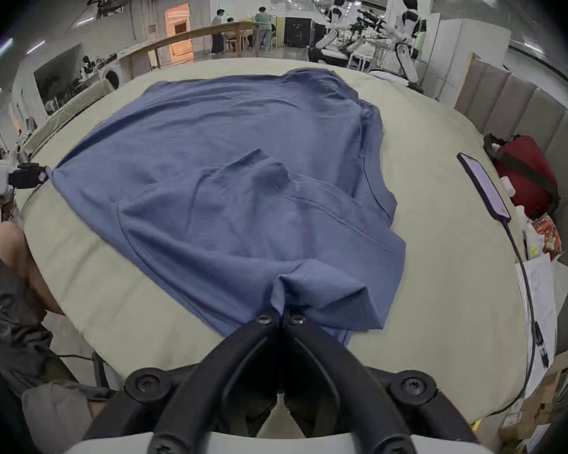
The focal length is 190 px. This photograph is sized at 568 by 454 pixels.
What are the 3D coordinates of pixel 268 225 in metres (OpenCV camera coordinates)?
(-0.012, -0.001, 0.145)

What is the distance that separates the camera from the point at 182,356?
0.095 m

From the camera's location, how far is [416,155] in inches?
8.95

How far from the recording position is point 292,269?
0.113 meters

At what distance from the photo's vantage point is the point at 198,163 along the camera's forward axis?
182 millimetres

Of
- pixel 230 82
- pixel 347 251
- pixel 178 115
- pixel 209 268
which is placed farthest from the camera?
pixel 230 82

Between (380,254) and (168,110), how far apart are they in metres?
0.406

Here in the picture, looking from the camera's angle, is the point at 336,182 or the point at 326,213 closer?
the point at 326,213

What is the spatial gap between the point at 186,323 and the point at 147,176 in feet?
0.524

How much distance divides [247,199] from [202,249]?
2.37 inches

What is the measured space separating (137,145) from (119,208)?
0.472 ft

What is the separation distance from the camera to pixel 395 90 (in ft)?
1.623

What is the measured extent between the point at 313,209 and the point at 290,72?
37.6 centimetres

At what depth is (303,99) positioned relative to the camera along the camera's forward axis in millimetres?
292

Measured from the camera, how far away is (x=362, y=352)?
0.335ft

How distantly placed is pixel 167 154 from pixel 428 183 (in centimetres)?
32.8

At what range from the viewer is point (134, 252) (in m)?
0.119

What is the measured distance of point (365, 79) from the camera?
0.524 m

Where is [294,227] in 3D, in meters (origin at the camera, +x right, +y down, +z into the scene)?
(0.008, 0.000, 0.141)

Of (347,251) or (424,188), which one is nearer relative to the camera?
(347,251)

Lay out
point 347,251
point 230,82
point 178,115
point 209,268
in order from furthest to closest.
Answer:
point 230,82 → point 178,115 → point 347,251 → point 209,268

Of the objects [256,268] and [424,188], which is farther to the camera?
[424,188]

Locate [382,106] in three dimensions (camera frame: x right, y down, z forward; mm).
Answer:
(220, -270, 335)
